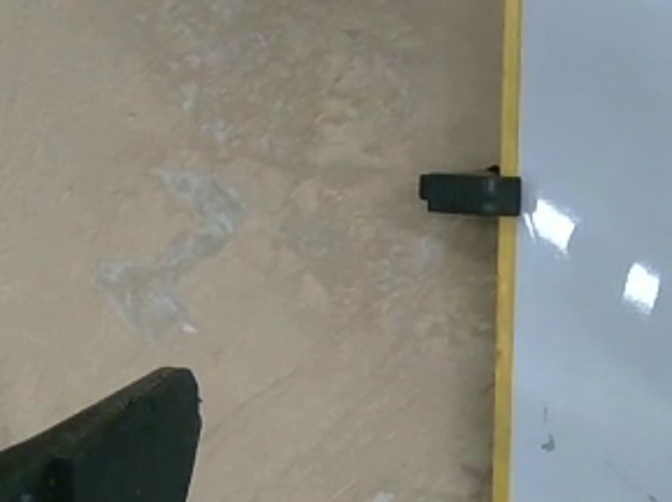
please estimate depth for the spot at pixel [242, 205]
319 mm
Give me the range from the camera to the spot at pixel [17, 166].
307 mm
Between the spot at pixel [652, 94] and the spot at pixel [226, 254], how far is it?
151 mm
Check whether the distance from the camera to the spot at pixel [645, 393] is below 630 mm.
yes
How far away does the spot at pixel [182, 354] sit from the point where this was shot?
320 mm
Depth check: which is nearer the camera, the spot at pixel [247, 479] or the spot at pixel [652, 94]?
the spot at pixel [652, 94]
